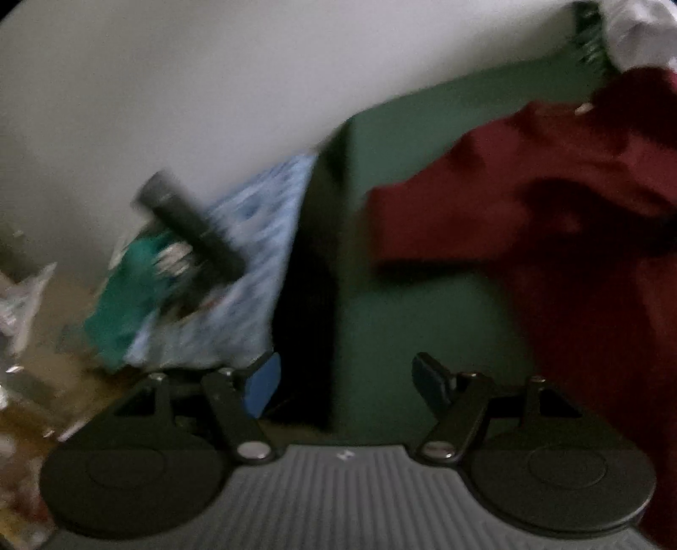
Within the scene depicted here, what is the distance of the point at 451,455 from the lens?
2.20 inches

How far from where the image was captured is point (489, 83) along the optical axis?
1.524ft

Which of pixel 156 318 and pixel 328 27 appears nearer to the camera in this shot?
pixel 328 27

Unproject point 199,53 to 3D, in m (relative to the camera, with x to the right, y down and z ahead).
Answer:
(-0.313, -0.468, 0.464)

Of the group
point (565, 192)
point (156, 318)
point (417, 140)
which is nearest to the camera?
point (565, 192)

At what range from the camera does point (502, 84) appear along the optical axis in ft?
1.466

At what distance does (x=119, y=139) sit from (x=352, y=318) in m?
0.780

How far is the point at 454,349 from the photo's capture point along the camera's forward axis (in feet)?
0.807

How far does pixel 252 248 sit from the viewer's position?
0.504 meters

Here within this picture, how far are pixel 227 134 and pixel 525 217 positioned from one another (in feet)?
2.127

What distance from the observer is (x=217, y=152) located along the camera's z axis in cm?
66.4

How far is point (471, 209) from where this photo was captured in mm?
308

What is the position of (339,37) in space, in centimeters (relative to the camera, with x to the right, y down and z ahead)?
(-1.9, -47.0, 47.2)

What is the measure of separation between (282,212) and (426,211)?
28.2cm

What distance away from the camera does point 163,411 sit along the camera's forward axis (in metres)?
0.066

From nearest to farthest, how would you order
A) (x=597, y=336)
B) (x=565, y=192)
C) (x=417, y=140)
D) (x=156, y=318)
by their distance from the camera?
(x=597, y=336) < (x=565, y=192) < (x=417, y=140) < (x=156, y=318)

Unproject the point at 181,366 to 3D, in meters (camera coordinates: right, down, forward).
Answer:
(-0.276, 0.144, 0.441)

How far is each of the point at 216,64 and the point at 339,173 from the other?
39.4 cm

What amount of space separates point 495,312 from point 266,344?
11.06 inches

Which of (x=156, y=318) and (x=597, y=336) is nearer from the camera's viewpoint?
(x=597, y=336)

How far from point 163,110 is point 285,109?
301 millimetres

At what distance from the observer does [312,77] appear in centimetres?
54.0

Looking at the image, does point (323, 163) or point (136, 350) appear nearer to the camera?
point (136, 350)
